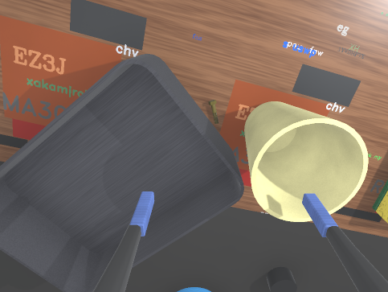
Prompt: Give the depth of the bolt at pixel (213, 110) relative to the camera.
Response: About 23.6 centimeters

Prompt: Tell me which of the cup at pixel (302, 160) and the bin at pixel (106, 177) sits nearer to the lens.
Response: The cup

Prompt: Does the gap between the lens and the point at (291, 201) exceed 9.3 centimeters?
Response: Yes

